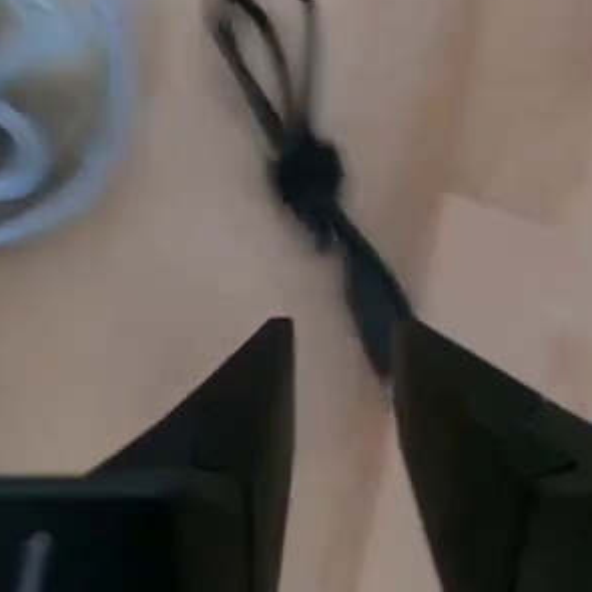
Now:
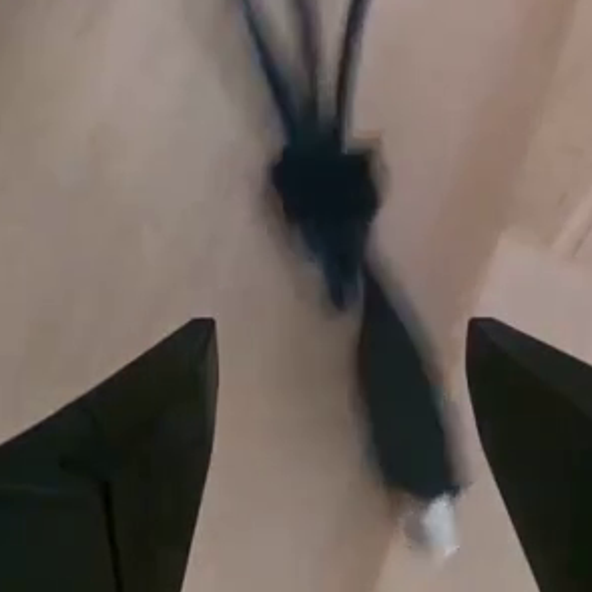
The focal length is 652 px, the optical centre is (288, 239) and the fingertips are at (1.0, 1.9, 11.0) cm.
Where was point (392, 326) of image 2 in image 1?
[364, 264]
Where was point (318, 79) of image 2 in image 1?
[291, 96]
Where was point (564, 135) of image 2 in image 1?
[487, 117]
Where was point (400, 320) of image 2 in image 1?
[373, 263]
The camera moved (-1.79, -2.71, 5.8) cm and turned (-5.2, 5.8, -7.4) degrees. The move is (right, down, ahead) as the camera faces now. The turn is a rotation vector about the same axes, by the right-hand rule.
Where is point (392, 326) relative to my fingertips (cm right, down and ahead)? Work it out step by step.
Match in image 1: (364, 264)
Lens distortion: small
With the camera's turn undone = (364, 264) rotated by (5.2, -5.8, 7.4) degrees = (298, 210)
Disparity in y = 210 − 326 = -116 px
Pixels from centre = 210 − 239 = -29 px
Depth = (focal length × move down − pixels from centre × move ahead) / disparity = (652 × (-2.71) − (-29) × 5.8) / (-116) = (-1766.92 − (-168.2)) / (-116) = -1598.72 / (-116) = 13.8 cm
Right of the camera = (x − centre x) × depth / focal length = (392 − 288) × 13.8 / 652 = 2.2 cm
Down from the camera = (y − centre y) × depth / focal length = (326 − 239) × 13.8 / 652 = 1.8 cm
From the fingertips = (right, down, depth) − fingertips = (2.2, 1.8, 13.8) − (1.0, 1.9, 11.0) = (1.2, -0.1, 2.8) cm
Between the fingers? no
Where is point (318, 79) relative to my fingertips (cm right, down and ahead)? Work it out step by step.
Match in image 1: (291, 96)
Lens distortion: small
With the camera's turn undone = (291, 96) rotated by (5.2, -5.8, 7.4) degrees = (247, 29)
Disparity in x = 247 − 318 = -71 px
Pixels from centre = 247 − 288 = -41 px
Depth = (focal length × move right − pixels from centre × move ahead) / disparity = (652 × (-1.79) − (-41) × 5.8) / (-71) = (-1167.08 − (-237.8)) / (-71) = -929.28 / (-71) = 13.1 cm
Right of the camera = (x − centre x) × depth / focal length = (318 − 288) × 13.1 / 652 = 0.6 cm
Down from the camera = (y − centre y) × depth / focal length = (79 − 239) × 13.1 / 652 = -3.2 cm
From the fingertips = (right, down, depth) − fingertips = (0.6, -3.2, 13.1) − (1.0, 1.9, 11.0) = (-0.4, -5.1, 2.1) cm
Between the fingers? no
